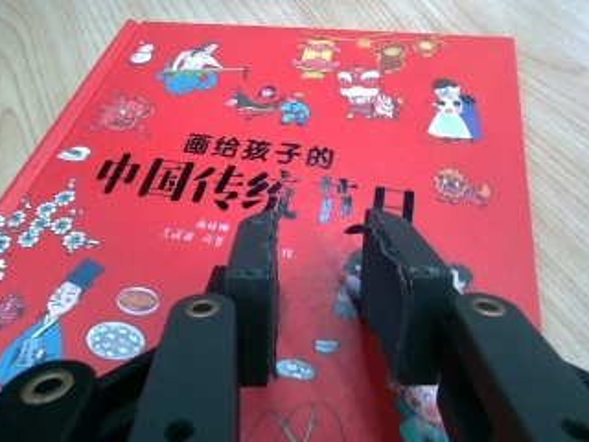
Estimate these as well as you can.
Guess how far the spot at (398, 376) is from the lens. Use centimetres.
~8 centimetres.
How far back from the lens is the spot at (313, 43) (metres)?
~0.17 metres.
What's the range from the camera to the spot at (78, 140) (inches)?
~6 inches.
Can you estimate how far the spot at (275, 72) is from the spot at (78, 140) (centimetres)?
~8 centimetres.
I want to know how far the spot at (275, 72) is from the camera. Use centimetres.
~16 centimetres.
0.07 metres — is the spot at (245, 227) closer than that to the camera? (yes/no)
No.
